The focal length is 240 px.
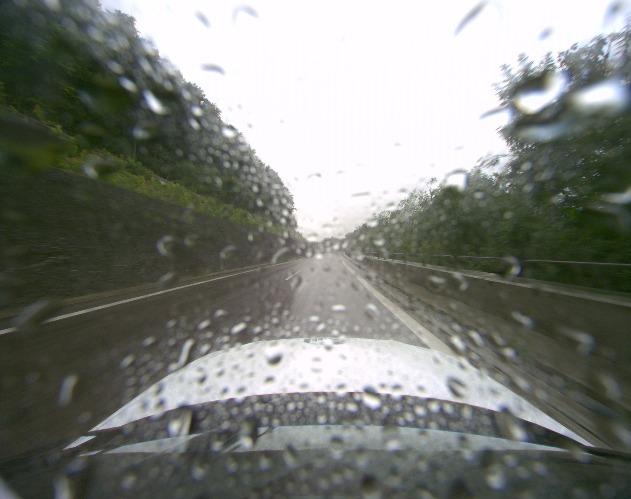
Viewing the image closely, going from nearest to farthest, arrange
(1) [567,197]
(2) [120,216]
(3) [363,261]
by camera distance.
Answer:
(1) [567,197] → (2) [120,216] → (3) [363,261]

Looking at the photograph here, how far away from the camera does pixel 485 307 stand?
16.1ft

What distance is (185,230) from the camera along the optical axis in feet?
47.8

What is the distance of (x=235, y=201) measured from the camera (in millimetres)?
72906

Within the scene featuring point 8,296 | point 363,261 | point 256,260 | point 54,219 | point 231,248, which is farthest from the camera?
point 256,260

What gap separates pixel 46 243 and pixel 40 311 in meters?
2.46

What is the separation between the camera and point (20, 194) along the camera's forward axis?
6816 mm

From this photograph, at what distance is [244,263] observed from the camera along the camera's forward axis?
21.7 metres

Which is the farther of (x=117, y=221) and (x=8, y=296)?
(x=117, y=221)

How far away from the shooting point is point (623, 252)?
6609 mm

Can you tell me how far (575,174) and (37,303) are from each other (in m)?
17.3

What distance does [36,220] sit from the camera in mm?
6974

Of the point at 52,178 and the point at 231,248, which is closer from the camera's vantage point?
the point at 52,178

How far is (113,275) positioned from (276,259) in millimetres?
25802

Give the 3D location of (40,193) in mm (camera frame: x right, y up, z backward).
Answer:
(-8747, 1691, -7388)

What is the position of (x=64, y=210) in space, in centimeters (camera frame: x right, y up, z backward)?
(-851, 124, -786)

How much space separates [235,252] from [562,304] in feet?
67.8

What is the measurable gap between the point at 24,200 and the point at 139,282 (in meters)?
4.21

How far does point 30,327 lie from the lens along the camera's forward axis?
4.93 m

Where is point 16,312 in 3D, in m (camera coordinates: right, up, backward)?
(-7.31, -1.53, -5.70)

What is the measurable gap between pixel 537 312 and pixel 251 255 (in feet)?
78.4

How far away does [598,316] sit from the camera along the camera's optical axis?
2.85m

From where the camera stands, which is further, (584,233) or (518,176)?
(584,233)
